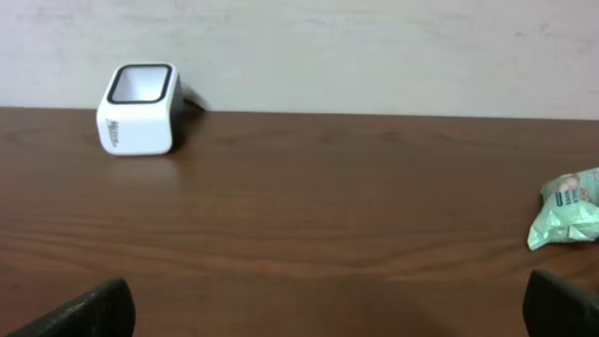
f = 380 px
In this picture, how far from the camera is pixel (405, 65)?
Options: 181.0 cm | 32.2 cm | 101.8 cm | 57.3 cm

57.3 cm

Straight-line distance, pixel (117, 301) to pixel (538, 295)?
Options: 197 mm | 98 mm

98 mm

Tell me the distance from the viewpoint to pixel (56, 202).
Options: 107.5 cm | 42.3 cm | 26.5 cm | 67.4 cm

42.3 cm

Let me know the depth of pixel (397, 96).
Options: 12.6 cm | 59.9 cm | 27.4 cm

59.9 cm

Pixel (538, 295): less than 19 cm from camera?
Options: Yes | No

Yes

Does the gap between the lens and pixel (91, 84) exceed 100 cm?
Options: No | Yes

No

